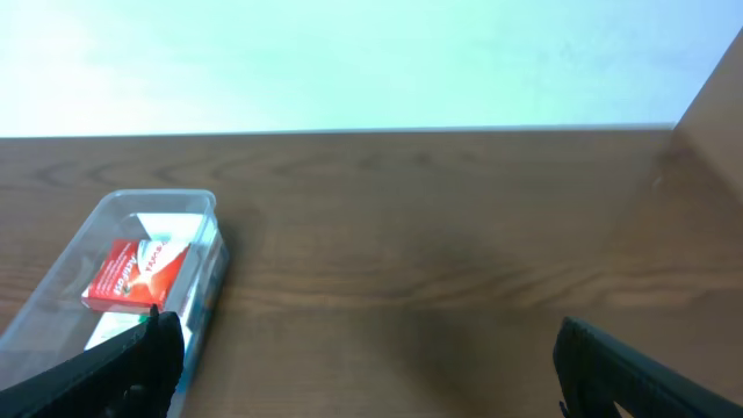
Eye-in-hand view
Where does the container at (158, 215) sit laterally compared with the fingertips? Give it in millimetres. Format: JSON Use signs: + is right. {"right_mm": -253}
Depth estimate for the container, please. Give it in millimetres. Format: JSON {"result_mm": 447}
